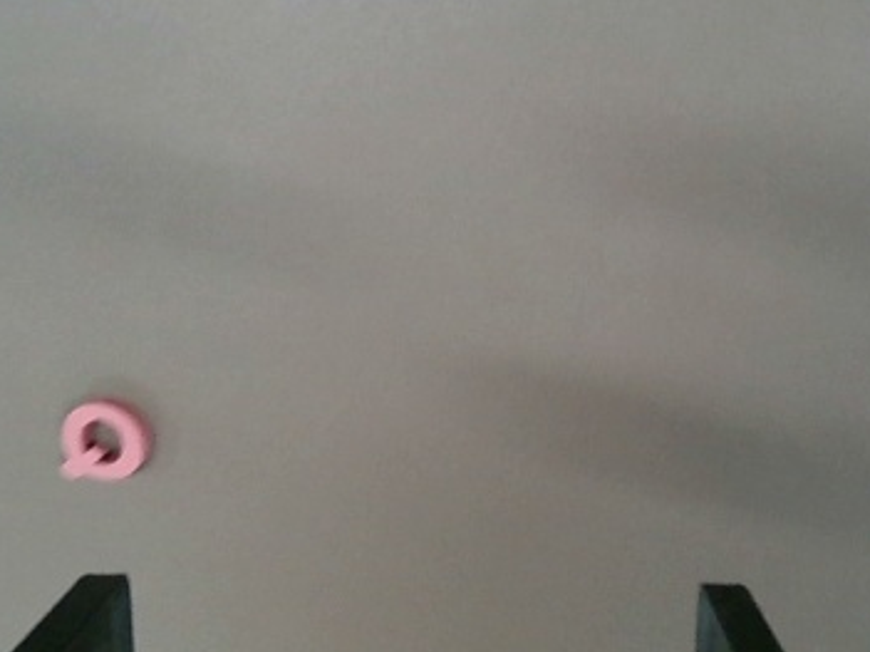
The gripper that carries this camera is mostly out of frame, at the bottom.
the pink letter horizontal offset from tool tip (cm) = 13.4 to the left
